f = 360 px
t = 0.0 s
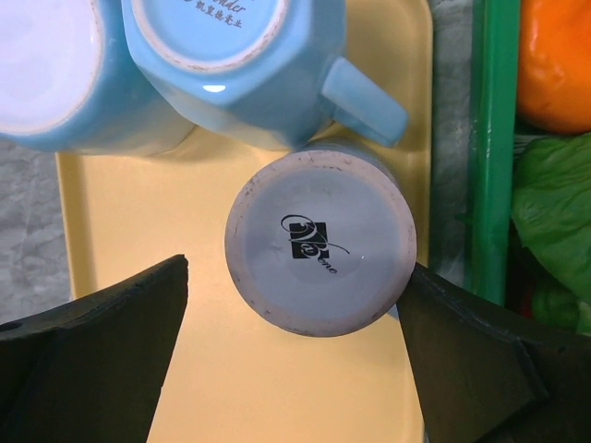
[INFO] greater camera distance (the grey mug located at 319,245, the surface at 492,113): The surface at 492,113.
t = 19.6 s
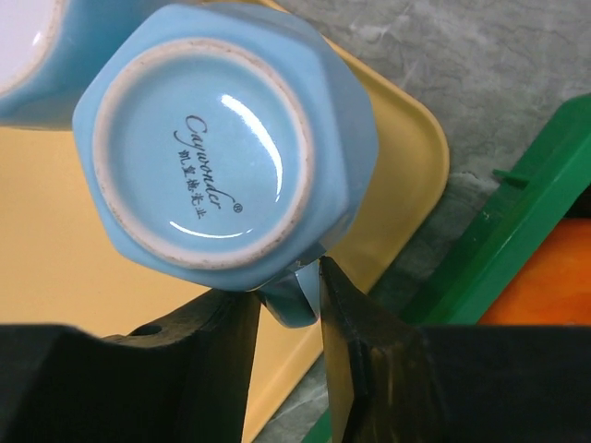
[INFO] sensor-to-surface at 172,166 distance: 76 mm.
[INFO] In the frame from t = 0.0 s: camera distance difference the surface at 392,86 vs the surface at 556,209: 62 mm.
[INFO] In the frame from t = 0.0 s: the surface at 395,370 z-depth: 227 mm.
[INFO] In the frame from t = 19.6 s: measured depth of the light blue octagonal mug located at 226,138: 74 mm.
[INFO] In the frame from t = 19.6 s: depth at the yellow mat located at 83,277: 207 mm.
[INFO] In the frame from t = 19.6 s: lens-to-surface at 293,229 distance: 74 mm.
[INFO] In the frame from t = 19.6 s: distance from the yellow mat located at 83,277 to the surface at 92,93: 168 mm.
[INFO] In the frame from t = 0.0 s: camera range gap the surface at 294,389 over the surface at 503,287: 82 mm.
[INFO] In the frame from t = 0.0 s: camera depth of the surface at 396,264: 122 mm.
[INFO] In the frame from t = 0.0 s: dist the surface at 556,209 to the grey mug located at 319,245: 96 mm.
